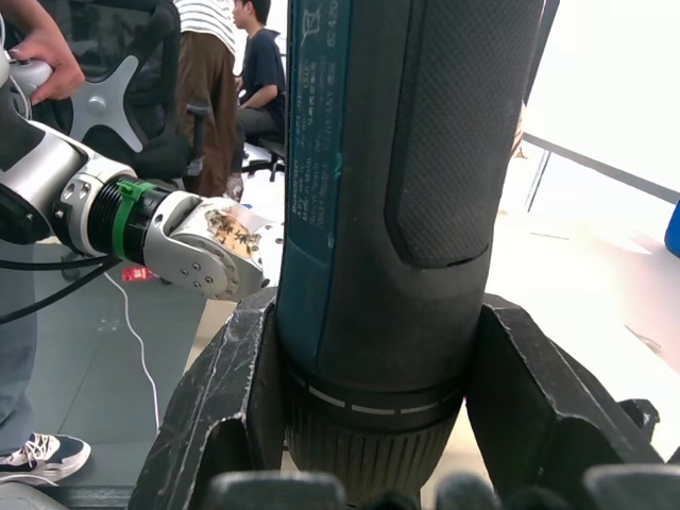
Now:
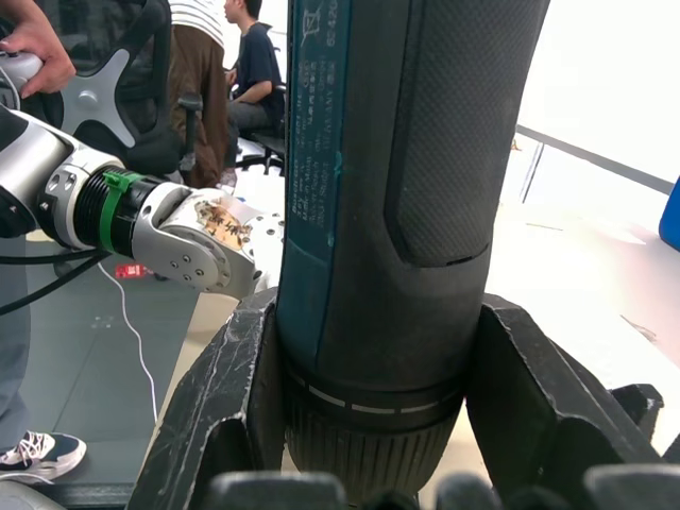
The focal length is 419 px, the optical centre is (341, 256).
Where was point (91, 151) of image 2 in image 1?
[105, 160]
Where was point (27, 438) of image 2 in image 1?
[32, 439]
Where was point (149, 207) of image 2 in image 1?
[160, 216]
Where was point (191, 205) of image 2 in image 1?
[202, 214]
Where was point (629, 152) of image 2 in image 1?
[635, 161]
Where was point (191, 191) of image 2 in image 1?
[202, 200]
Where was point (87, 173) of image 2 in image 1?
[101, 182]
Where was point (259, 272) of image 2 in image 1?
[267, 280]
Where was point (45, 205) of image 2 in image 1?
[60, 213]
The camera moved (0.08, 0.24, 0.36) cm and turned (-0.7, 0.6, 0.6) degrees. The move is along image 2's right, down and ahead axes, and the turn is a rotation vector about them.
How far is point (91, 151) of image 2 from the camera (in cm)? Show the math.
In image 1: (105, 160)
Lens distortion: small
Without the rotation = (105, 160) rotated by (0.7, -0.6, -0.6) degrees = (97, 157)
Shift in x = 97 - 91 = 6 px, too small to triangulate
Depth ≈ 28.3 cm
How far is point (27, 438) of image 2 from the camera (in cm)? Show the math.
In image 1: (32, 439)
Lens distortion: small
Without the rotation = (32, 439) rotated by (0.7, -0.6, -0.6) degrees = (29, 438)
Shift in x = 29 - 27 = 2 px, too small to triangulate
Depth ≈ 88.7 cm
